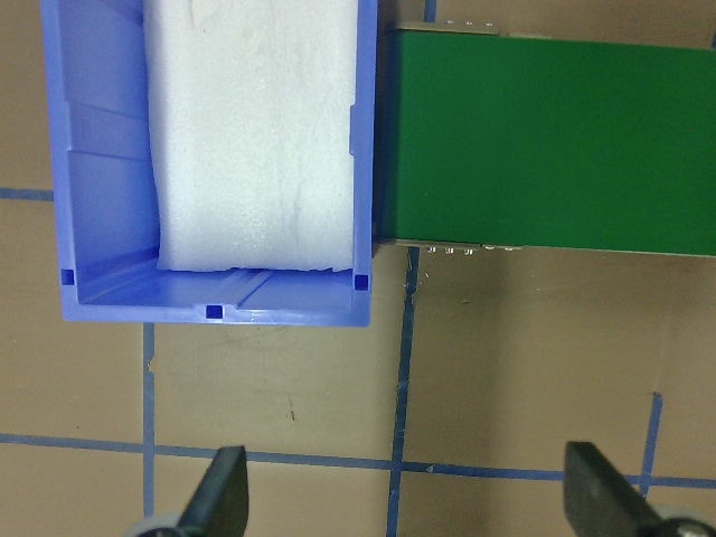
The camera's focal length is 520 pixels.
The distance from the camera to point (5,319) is 0.475 metres.
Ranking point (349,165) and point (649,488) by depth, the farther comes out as point (649,488).
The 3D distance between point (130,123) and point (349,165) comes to 0.169 metres.
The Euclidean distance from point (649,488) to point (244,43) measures 0.539 metres.
